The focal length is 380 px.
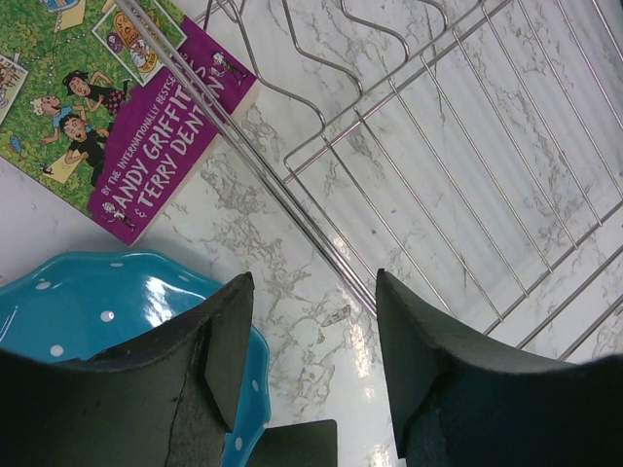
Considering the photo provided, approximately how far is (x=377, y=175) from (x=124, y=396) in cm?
26.0

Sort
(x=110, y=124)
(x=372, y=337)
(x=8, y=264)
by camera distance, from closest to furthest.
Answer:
1. (x=110, y=124)
2. (x=8, y=264)
3. (x=372, y=337)

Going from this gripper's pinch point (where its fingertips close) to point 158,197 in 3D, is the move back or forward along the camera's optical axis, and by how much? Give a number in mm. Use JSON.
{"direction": "forward", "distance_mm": 85}

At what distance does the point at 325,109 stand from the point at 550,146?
0.201 metres

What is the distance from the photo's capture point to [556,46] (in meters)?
0.315

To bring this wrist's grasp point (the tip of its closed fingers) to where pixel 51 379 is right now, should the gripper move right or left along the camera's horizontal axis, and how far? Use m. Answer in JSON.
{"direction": "left", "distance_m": 0.028}

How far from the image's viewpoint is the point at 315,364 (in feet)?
0.977

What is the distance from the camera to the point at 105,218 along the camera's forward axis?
0.231 m

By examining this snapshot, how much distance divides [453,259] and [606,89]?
0.675 ft

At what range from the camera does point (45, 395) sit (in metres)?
0.042

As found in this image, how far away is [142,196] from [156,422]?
0.196 m

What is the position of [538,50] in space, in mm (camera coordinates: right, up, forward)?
(184, 153, 312)

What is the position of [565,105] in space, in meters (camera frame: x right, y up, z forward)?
(0.213, 0.111, 0.323)

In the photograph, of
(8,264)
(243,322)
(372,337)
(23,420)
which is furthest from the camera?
(372,337)

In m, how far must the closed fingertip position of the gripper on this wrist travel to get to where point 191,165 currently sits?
0.129

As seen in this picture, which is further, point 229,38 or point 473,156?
point 473,156

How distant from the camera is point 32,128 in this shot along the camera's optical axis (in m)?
0.215

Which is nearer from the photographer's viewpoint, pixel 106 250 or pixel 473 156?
pixel 106 250

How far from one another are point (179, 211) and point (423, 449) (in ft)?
0.738

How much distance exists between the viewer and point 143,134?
0.227 metres

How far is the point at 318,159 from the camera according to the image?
28.0 cm

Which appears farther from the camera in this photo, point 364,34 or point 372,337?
point 372,337

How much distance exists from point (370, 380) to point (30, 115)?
0.295 meters

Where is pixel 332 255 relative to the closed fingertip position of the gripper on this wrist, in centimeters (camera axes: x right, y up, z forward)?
(1.3, 0.3, 14.2)

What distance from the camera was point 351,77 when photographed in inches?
10.98

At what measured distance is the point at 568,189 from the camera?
33.4 centimetres

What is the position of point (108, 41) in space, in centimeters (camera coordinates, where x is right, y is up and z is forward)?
(-11.8, 11.0, 21.3)
